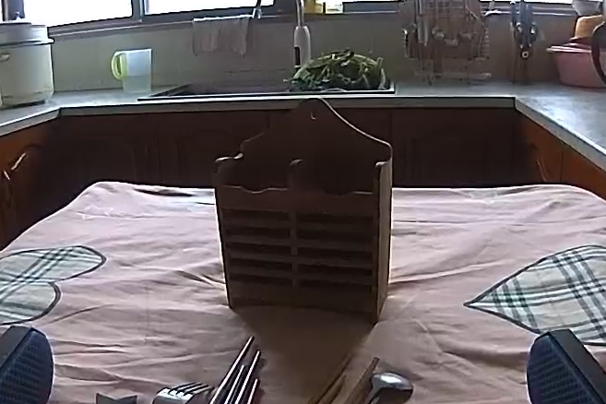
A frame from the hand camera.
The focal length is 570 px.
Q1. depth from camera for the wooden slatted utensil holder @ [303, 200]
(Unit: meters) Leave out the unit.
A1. 0.468

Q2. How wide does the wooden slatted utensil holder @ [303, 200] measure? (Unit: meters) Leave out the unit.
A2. 0.150

